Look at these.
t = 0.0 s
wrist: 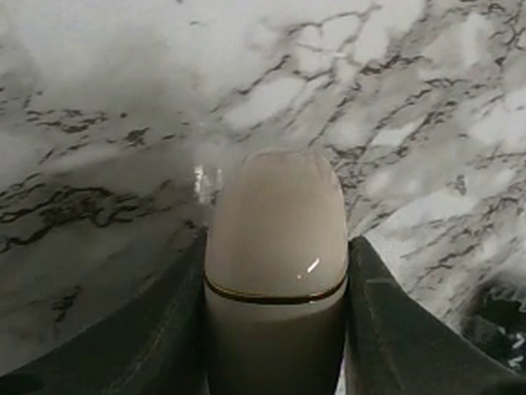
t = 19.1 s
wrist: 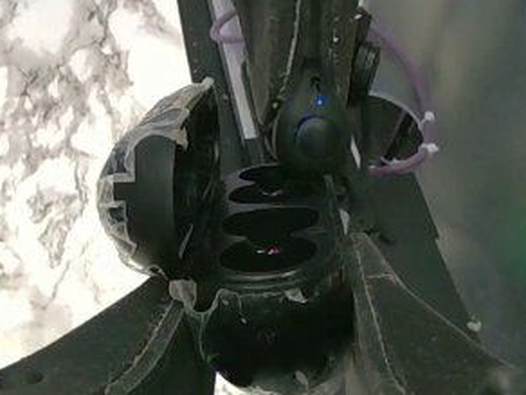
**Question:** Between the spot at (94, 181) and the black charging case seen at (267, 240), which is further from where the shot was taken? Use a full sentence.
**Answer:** From the camera's viewpoint, the farther of the black charging case seen at (267, 240) and the spot at (94, 181) is the spot at (94, 181).

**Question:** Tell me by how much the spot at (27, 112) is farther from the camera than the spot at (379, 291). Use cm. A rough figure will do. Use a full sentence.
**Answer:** Subtracting the depth of the spot at (379, 291) from that of the spot at (27, 112) gives 47 centimeters.

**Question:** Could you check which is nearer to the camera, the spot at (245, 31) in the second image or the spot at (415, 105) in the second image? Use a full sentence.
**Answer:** Between the spot at (245, 31) in the second image and the spot at (415, 105) in the second image, the one that comes first in depth is the spot at (245, 31) in the second image.

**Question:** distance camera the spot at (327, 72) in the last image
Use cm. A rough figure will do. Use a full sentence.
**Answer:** The range from the camera to the spot at (327, 72) in the last image is 14 centimeters.

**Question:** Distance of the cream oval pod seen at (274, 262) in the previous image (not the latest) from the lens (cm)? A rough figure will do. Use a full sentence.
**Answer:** The z-distance from the camera to the cream oval pod seen at (274, 262) in the previous image (not the latest) is 10 centimeters.

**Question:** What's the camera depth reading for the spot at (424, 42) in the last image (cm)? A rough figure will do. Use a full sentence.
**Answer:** The spot at (424, 42) in the last image lies at roughly 67 centimeters from the camera.

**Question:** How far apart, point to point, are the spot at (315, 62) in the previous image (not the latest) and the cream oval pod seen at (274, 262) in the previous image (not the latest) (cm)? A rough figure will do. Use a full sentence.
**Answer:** Measured point to point, the spot at (315, 62) in the previous image (not the latest) and the cream oval pod seen at (274, 262) in the previous image (not the latest) are 8 centimeters apart.

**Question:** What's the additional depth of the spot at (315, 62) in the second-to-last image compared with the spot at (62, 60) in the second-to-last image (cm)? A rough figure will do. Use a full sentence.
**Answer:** The additional distance from the camera to the spot at (315, 62) in the second-to-last image, beyond the spot at (62, 60) in the second-to-last image, is 4 centimeters.

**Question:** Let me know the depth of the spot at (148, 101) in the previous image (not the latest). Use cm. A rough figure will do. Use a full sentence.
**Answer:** The spot at (148, 101) in the previous image (not the latest) appears at a camera distance of 15 centimeters.

